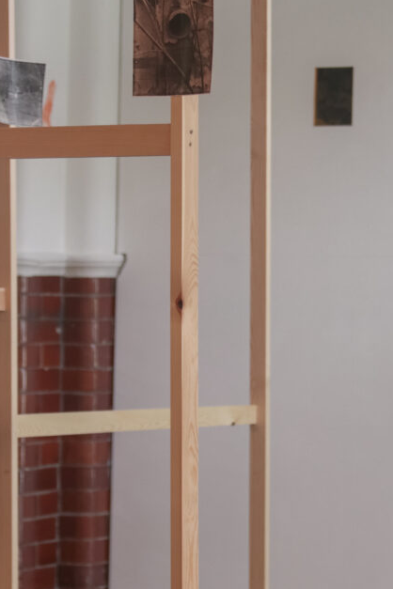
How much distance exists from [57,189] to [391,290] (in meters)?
1.30

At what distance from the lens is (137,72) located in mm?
3897

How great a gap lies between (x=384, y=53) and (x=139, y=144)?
3952mm

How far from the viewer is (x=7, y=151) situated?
419cm

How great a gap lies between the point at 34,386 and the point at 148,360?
0.44 meters

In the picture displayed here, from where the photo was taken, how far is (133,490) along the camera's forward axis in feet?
27.4

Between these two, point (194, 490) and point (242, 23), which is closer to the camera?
point (194, 490)

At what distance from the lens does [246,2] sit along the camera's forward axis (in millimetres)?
8150

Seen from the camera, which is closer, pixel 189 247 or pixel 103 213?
pixel 189 247

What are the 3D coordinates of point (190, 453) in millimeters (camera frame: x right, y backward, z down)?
(-10, -3951, 268)

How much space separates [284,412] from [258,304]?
2239 mm

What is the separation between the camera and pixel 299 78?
7.99 m

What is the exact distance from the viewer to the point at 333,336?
7.90 metres

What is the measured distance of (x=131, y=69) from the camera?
27.6 ft

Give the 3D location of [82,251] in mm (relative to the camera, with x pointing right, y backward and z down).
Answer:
(-404, -8293, -153)

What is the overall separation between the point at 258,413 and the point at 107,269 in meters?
2.65

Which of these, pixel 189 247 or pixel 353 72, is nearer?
pixel 189 247

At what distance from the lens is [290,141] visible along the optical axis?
8032mm

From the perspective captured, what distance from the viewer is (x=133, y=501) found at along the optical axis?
8.35m

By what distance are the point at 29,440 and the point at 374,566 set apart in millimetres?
1279

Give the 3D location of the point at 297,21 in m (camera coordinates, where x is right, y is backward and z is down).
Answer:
(0.34, -8.00, -0.93)
